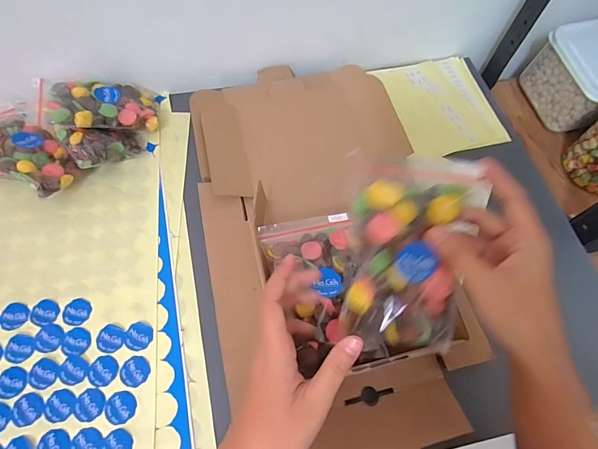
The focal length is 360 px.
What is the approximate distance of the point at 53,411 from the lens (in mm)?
349

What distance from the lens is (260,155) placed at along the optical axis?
0.467 meters

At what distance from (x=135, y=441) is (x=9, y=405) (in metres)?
0.129

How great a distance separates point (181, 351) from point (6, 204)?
0.951 ft

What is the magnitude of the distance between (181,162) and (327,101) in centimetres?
21.3

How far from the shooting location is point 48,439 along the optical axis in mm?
338

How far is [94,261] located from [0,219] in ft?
0.445

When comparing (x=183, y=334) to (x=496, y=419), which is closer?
(x=496, y=419)

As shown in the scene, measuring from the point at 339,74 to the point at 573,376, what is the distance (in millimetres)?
431

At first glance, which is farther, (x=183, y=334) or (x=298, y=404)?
(x=183, y=334)

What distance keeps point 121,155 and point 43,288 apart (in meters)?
0.181

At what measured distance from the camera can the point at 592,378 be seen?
17.09 inches

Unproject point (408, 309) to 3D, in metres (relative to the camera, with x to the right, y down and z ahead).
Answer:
(0.080, 0.062, 0.269)

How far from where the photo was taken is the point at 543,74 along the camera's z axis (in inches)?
21.68

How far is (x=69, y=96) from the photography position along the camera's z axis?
443 millimetres

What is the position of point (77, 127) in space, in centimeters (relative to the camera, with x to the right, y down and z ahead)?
(-26.4, -11.5, 43.4)

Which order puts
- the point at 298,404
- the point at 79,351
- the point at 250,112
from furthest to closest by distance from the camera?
the point at 250,112 > the point at 79,351 > the point at 298,404

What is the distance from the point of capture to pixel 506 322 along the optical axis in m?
0.237

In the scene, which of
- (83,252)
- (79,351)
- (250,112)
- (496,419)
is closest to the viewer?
(496,419)

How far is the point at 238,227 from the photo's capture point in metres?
0.414

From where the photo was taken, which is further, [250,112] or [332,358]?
[250,112]

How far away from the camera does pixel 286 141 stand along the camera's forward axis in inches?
18.92

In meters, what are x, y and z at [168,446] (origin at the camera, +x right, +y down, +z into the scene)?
(-0.121, 0.207, 0.340)
